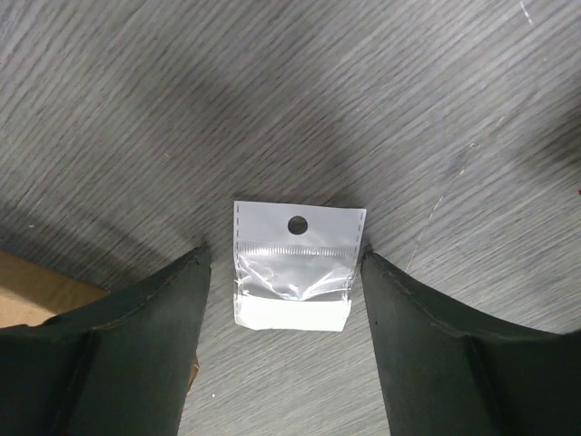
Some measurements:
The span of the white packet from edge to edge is 5.2 centimetres.
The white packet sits 14.9 centimetres from the camera.
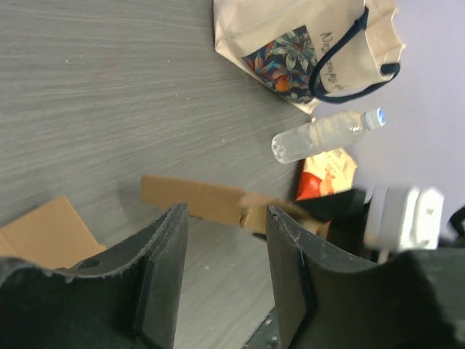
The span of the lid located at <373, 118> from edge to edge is 3.2 centimetres.
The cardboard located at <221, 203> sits 24.6 centimetres from the camera.
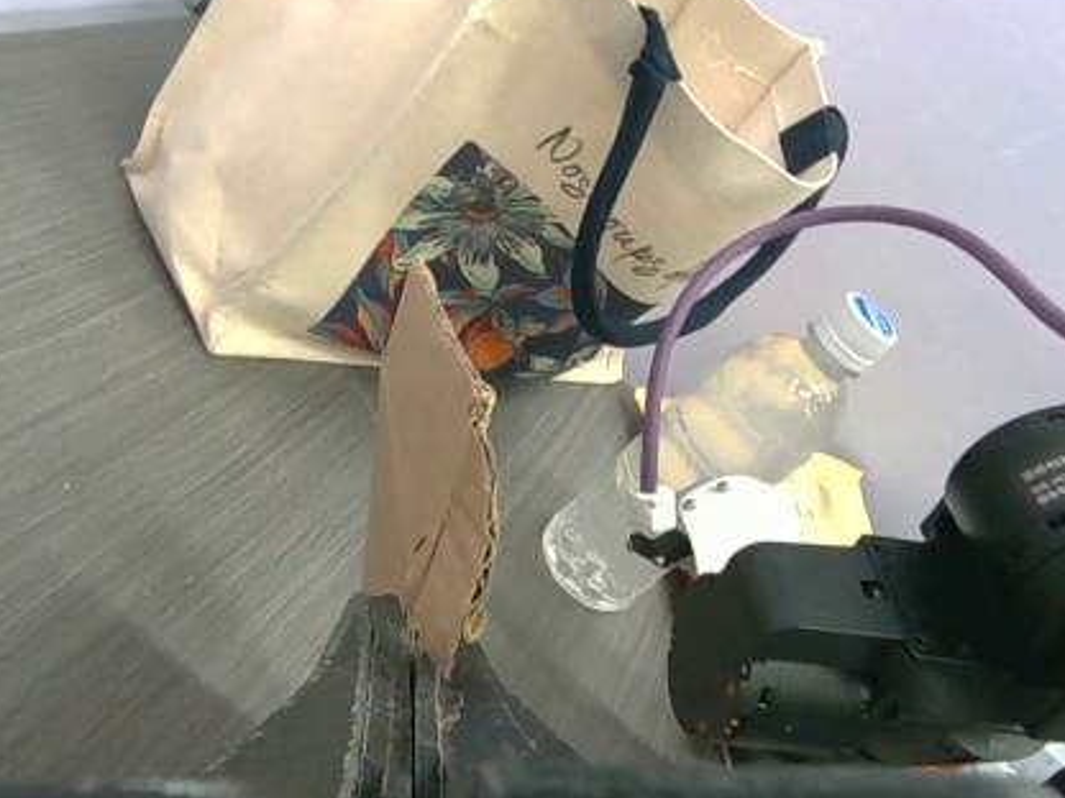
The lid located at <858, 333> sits 43.2 centimetres from the camera.
